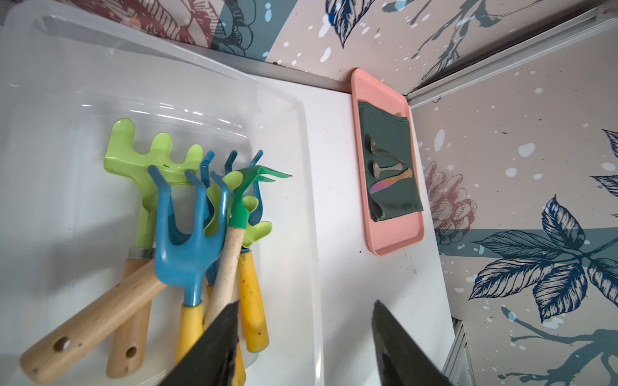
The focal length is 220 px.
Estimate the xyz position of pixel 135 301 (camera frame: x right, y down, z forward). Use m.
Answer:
(-0.122, 0.076, 0.156)

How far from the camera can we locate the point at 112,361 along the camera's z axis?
162 mm

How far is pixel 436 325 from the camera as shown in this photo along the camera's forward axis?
606 millimetres

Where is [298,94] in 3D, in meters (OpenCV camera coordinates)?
(-0.012, -0.147, 0.361)

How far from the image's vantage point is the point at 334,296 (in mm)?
356

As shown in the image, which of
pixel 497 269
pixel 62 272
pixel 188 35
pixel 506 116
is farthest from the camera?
pixel 497 269

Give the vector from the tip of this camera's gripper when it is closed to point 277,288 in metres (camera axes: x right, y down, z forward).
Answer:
(-0.037, 0.074, 0.192)

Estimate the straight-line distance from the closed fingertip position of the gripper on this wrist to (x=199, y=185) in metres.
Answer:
0.137

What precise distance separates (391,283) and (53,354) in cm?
49.7

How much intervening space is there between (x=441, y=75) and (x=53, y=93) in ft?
2.710

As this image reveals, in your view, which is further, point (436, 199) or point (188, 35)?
point (436, 199)

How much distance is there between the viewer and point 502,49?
552 mm

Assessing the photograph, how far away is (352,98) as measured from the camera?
0.463 metres

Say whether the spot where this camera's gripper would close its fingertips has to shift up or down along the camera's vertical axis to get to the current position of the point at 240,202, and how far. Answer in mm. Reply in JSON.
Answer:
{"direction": "up", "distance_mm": 38}

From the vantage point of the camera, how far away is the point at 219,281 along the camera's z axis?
20.0cm

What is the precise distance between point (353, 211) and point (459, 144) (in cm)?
48.7

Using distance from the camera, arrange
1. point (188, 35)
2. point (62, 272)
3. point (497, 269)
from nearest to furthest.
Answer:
1. point (62, 272)
2. point (188, 35)
3. point (497, 269)

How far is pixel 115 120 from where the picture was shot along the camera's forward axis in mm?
199

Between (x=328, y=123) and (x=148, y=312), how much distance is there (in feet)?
1.156

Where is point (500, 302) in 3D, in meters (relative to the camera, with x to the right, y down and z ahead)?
(0.597, 0.327, 0.661)

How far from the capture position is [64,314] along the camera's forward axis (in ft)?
0.538

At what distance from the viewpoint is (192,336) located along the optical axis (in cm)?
18.3

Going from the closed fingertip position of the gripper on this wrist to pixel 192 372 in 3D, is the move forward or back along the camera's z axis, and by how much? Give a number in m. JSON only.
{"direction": "back", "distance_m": 0.034}

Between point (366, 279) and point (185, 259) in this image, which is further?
point (366, 279)

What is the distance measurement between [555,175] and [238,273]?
76.3cm

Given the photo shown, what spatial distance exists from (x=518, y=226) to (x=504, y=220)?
0.104 feet

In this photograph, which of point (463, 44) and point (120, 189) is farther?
point (463, 44)
